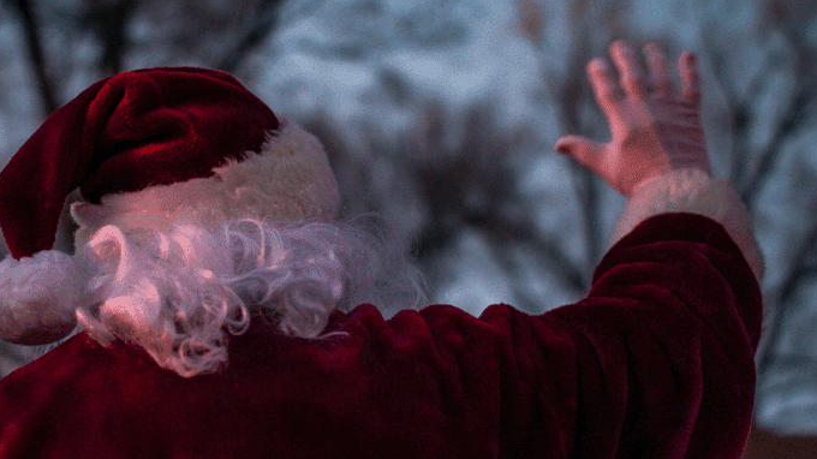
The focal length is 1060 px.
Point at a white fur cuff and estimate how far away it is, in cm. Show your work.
Pixel: (693, 202)
Edge pixels: (633, 191), (752, 226)
Size in the image = sqrt((752 - 633)^2 + (226 - 191)^2) = 124 px
Actual size ≈ 11.3 cm
Depth = focal length * actual size / size in the image = 1060 * 11.3 / 124 = 96.6 cm
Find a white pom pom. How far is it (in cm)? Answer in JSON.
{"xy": [30, 298], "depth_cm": 78.8}
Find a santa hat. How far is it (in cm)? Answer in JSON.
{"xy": [141, 180], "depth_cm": 86.1}
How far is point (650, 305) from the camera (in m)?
0.86
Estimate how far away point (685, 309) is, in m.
0.86
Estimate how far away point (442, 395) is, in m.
0.79
